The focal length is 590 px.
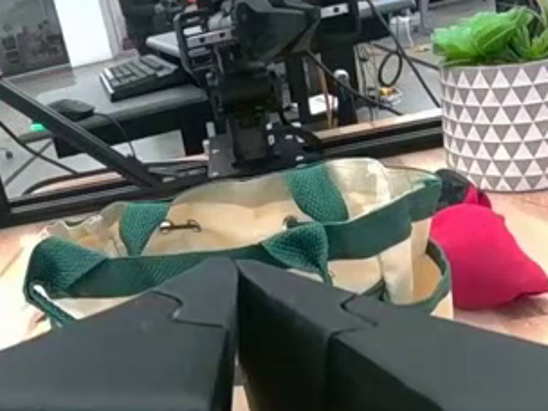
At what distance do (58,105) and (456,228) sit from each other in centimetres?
80.8

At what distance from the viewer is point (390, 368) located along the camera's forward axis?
56 mm

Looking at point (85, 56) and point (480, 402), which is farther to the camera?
point (85, 56)

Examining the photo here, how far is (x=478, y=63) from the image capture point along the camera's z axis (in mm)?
601

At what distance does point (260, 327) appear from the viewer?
0.083 metres

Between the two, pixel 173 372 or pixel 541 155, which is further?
pixel 541 155

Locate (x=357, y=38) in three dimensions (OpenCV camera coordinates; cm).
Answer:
(8.4, -17.4, 62.5)

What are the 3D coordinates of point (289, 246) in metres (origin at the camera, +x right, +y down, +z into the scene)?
(0.004, 0.014, 0.210)

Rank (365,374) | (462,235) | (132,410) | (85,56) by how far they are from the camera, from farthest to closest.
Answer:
(85,56) > (462,235) > (365,374) > (132,410)

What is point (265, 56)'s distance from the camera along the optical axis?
54.4 centimetres

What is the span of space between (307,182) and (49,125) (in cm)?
53.4

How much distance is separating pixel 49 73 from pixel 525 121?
448.3cm

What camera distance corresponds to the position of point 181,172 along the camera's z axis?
0.802 m

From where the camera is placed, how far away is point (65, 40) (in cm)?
452.1

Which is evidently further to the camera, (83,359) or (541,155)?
(541,155)

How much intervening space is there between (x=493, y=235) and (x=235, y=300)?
1.256 feet

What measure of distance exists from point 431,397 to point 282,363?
30 millimetres

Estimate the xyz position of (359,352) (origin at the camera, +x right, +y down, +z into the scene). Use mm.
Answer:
(8, 14, 60)

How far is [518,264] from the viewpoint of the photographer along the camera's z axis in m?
0.424

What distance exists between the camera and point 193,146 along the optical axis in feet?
3.689

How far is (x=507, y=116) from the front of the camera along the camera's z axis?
0.580 m

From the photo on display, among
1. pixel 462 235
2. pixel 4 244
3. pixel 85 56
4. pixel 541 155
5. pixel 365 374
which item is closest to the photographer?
pixel 365 374

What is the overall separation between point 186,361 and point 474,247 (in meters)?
0.398
